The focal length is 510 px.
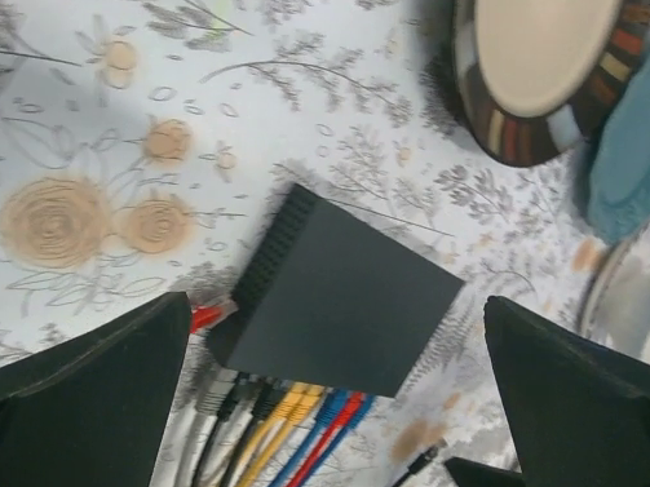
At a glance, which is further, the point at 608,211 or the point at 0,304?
the point at 608,211

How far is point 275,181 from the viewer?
0.259m

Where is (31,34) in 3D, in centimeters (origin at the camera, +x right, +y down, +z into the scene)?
(-10.1, -7.2, 17.6)

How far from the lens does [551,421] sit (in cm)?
10.2

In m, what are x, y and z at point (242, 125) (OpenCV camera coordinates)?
(-0.038, -0.054, 0.236)

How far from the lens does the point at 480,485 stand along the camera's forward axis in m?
0.392

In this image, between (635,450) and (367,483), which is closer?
(635,450)

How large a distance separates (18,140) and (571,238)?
0.470 m

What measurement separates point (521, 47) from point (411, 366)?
8.87 inches

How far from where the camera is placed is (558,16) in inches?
12.98

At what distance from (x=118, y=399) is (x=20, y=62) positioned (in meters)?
0.135

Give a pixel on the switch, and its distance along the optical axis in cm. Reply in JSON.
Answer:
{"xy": [336, 304], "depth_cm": 28.4}

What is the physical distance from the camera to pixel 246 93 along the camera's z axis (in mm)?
230

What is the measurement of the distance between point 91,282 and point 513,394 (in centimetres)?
18.0

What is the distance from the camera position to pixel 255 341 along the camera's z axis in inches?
10.20

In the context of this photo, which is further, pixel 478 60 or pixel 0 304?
pixel 478 60

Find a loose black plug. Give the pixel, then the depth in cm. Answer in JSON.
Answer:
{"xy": [425, 452], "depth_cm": 45.3}

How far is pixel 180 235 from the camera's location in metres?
0.239

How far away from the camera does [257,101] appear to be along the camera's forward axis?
0.773ft
